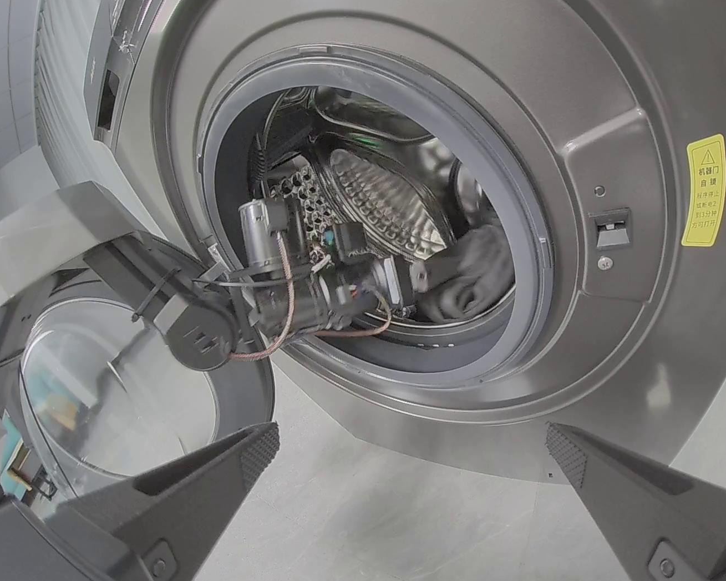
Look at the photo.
How far away does pixel [406, 161] sit from the point where this was shot? 17.1 in
depth of pixel [536, 313] 6.7 in
Work out how far pixel [480, 137] is from the camera's viewpoint. 4.7 in
How far apart are pixel [536, 313] and pixel [584, 222] in real space, point to point? 2.8 in
Depth reading at pixel [584, 222]? 4.7 in
whether pixel [645, 237] is farther from the viewer than pixel [605, 276]
Reply YES or NO. NO
distance camera pixel [427, 102] 4.7 in
